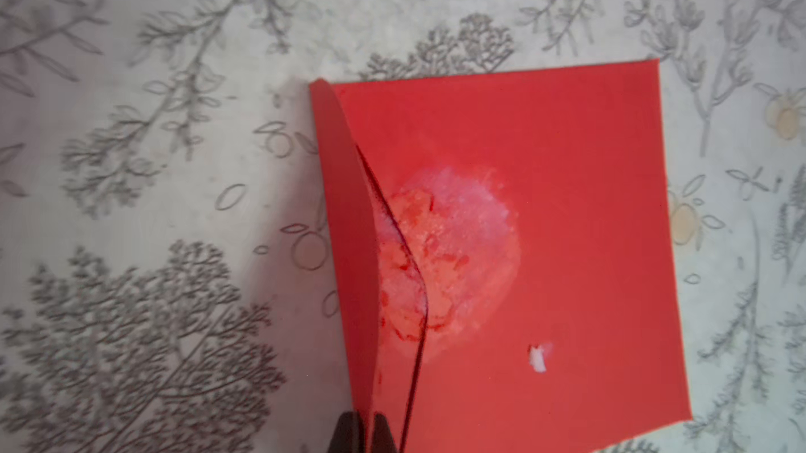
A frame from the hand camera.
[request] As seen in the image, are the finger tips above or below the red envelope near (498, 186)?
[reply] below
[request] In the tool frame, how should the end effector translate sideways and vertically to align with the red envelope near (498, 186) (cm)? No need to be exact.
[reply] 3 centimetres right, 5 centimetres up
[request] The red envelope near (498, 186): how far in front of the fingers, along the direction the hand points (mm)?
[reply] approx. 35 millimetres
